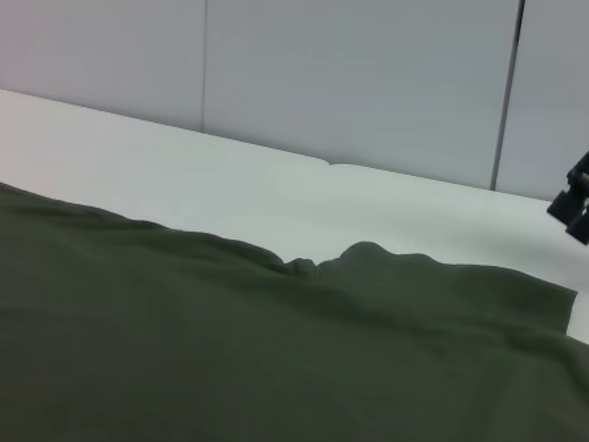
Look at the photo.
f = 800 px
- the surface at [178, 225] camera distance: 27 inches
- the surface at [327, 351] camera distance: 19 inches
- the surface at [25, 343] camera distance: 19 inches
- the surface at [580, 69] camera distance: 31 inches
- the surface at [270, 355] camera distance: 19 inches
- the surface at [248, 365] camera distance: 18 inches
